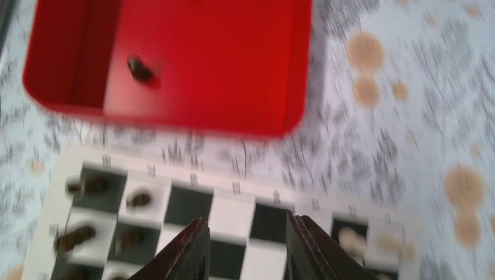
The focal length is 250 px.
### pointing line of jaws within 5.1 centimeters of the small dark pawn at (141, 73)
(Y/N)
N

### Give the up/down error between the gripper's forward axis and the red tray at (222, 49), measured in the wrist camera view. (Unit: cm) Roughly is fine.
Just 5 centimeters up.

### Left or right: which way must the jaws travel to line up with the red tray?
Left!

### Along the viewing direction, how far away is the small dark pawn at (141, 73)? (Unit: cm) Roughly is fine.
21 centimeters, roughly.

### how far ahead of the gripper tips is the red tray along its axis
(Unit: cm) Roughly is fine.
Still 17 centimeters.

